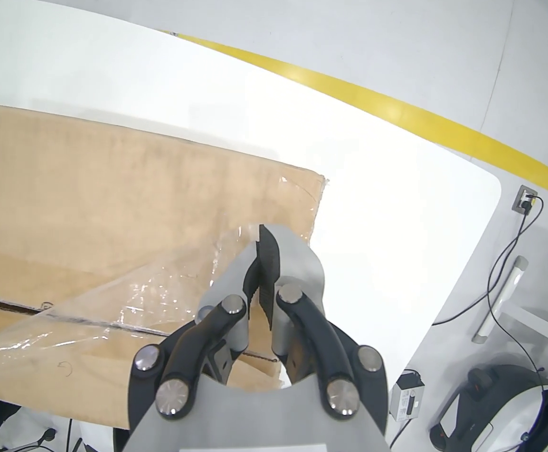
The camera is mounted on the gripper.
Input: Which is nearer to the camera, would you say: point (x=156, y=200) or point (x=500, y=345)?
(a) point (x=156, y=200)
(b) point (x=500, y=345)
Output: (a) point (x=156, y=200)
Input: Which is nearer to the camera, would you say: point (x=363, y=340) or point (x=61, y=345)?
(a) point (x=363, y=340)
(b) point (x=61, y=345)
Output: (b) point (x=61, y=345)
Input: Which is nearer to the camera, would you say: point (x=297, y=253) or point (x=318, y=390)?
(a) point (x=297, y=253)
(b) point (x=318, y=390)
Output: (b) point (x=318, y=390)
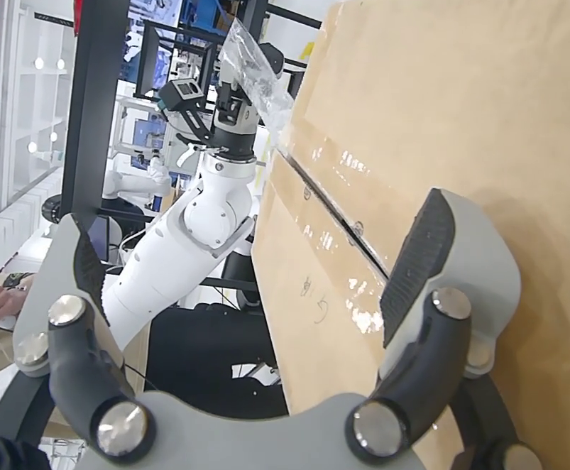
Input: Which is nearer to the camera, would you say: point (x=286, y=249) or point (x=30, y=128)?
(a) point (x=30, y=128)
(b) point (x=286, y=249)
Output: (b) point (x=286, y=249)
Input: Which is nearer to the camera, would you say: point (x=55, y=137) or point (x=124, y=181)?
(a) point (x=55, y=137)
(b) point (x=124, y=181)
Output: (b) point (x=124, y=181)
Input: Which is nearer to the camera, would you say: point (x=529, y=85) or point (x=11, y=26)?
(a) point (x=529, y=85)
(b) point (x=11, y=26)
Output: (a) point (x=529, y=85)
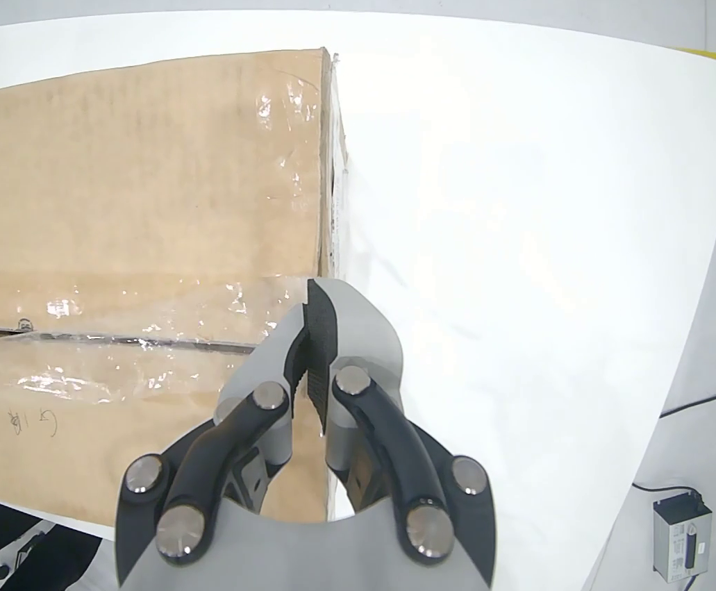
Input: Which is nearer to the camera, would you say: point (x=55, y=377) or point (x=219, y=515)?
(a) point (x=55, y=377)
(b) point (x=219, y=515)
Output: (b) point (x=219, y=515)
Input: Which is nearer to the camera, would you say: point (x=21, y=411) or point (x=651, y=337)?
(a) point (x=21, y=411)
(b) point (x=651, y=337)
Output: (a) point (x=21, y=411)
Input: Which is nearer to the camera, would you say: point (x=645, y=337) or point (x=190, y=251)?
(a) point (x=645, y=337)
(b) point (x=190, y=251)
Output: (b) point (x=190, y=251)
